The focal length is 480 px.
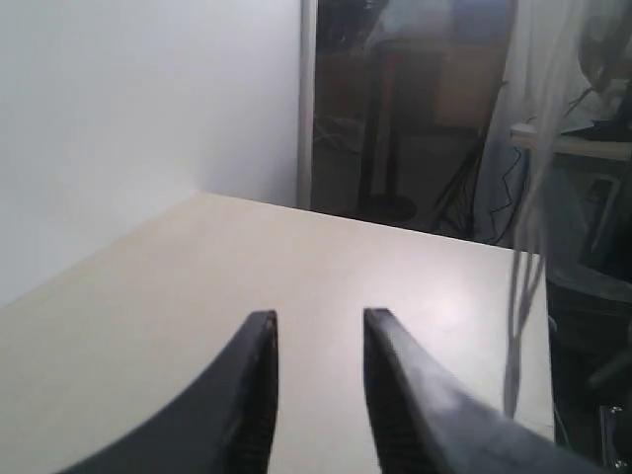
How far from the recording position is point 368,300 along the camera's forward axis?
0.703 m

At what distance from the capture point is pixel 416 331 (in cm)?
64.2

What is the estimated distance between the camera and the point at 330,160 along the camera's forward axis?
3.472 meters

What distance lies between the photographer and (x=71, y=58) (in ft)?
2.270

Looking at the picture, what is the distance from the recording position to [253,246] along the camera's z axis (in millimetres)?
843

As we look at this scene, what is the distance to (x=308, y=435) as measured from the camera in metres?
0.488

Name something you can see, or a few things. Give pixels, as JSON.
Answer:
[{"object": "cable", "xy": [513, 370]}]

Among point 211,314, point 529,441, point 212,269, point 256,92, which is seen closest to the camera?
point 529,441

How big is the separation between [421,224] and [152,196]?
1869 mm

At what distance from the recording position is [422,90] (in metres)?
2.652

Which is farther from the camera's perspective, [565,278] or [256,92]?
[565,278]

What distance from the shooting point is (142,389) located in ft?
1.775

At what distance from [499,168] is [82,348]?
1.900m

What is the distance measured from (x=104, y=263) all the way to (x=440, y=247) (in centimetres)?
56.5

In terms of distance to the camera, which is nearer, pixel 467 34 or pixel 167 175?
pixel 167 175

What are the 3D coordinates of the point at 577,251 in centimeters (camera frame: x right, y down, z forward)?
(104.8, 14.5, 195.4)

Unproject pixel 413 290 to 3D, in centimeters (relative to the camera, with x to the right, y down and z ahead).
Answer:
(14.9, 11.4, 73.0)

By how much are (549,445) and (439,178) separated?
280.6 cm
